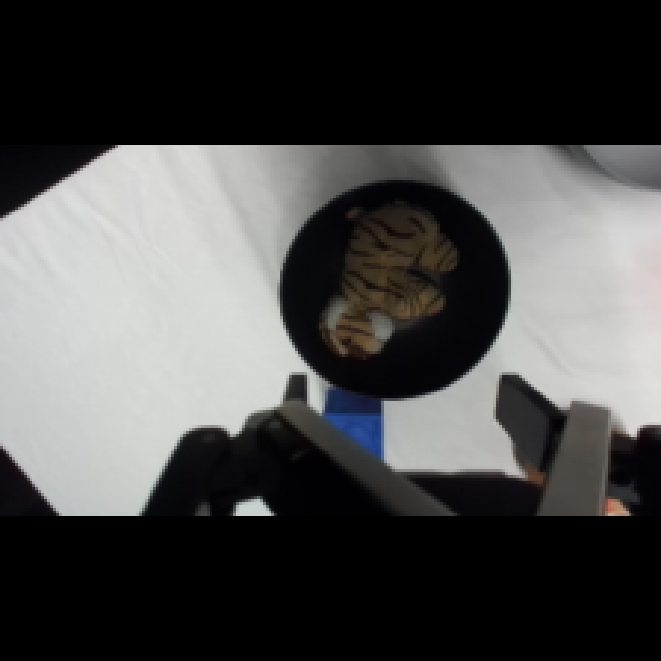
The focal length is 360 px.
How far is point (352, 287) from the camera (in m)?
0.291
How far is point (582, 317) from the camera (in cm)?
32.5
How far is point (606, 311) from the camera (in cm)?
32.2
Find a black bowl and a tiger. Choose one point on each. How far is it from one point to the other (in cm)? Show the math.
Black bowl: at (429, 355), depth ~ 32.5 cm
Tiger: at (393, 252), depth ~ 27.7 cm
Gap across the image ~ 9.3 cm
Depth gap = 32.5 - 27.7 = 4.8 cm
Distance = sqrt(gap across the image**2 + depth gap**2) = sqrt(9.3**2 + 4.8**2) = 10.5 cm
